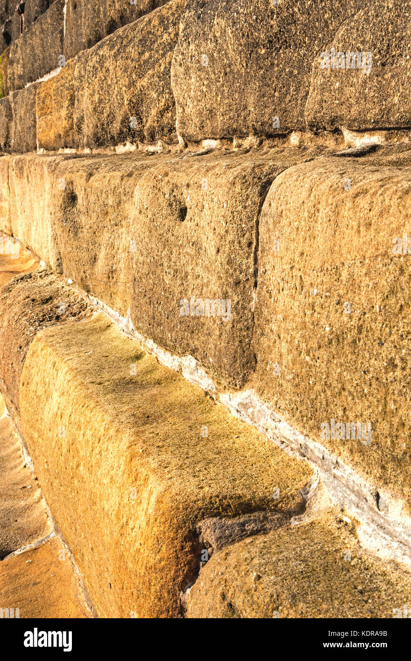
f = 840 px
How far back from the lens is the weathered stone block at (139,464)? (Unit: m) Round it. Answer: The weathered stone block at (139,464) sits about 1.22 meters away.
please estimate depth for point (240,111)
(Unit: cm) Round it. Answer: Roughly 145 centimeters.
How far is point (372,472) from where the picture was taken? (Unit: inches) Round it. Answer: Its depth is about 41 inches.
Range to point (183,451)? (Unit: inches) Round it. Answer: 49 inches.
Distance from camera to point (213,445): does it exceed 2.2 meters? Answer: No
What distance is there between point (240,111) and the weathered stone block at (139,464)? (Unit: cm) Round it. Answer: 64 centimeters or so.
